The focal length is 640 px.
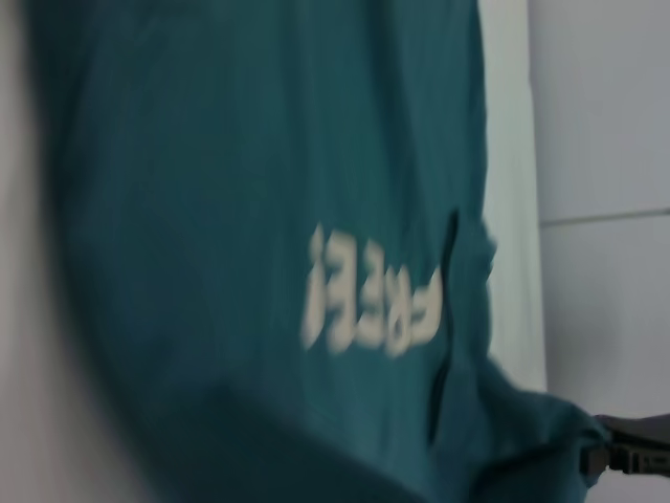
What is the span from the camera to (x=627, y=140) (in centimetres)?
89.2

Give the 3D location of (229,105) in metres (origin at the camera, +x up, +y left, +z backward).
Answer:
(0.057, 0.037, -0.243)

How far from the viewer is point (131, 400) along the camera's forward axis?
0.621 feet

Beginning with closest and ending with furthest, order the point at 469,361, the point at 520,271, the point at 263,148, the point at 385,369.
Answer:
the point at 263,148, the point at 385,369, the point at 469,361, the point at 520,271

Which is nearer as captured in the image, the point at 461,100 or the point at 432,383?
the point at 432,383

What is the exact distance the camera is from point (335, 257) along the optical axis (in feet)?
1.035

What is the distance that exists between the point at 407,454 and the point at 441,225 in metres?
0.160

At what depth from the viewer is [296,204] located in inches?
11.17

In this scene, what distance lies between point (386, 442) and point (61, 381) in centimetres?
21.5

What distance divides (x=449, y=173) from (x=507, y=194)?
0.249m

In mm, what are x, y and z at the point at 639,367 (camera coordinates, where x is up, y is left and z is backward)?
(-149, -415, -859)

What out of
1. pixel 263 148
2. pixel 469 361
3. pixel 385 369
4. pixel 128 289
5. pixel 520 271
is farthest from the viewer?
pixel 520 271

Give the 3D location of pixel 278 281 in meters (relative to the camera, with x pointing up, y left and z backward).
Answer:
(-0.011, 0.020, -0.264)

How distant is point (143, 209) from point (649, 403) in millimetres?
839

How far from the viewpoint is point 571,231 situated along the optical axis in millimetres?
913

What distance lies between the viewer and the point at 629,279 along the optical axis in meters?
0.874

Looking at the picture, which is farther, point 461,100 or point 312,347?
point 461,100

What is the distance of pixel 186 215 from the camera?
215 mm

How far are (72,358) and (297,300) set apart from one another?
11.4cm

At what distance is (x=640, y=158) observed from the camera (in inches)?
34.72

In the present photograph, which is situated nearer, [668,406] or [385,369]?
[385,369]

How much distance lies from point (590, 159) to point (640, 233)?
0.123 metres

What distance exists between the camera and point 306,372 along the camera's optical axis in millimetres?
278
